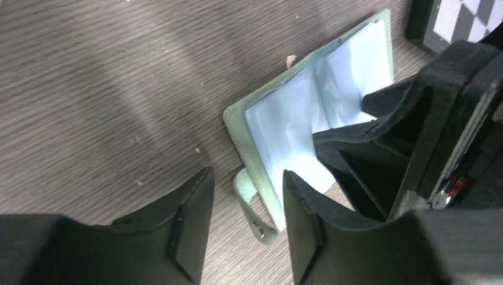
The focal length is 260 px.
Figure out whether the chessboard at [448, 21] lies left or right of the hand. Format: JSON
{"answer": "right"}
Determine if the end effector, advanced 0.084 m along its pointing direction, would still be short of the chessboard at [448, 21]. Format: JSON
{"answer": true}
